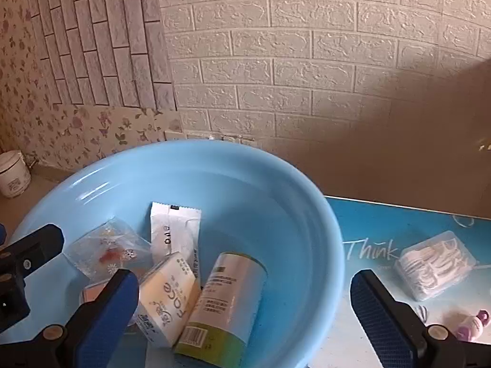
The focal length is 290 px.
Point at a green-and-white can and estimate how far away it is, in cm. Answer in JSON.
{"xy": [226, 308], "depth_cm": 19.1}
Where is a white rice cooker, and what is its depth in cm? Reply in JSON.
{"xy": [10, 173], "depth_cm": 124.2}
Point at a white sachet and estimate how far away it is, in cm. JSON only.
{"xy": [175, 227], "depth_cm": 27.8}
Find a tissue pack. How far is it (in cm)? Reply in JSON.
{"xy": [167, 299], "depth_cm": 19.0}
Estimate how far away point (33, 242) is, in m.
0.126
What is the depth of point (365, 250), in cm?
27.9
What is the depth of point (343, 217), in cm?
32.0
